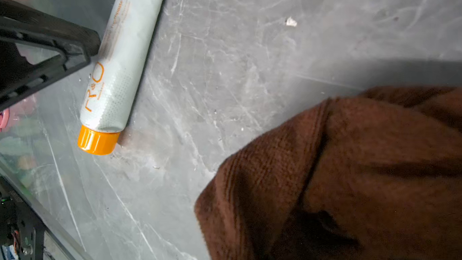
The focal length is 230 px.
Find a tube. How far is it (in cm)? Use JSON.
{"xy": [126, 48], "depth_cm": 16.8}
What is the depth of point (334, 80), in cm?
10.8
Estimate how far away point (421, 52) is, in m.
0.091
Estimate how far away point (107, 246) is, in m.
0.229
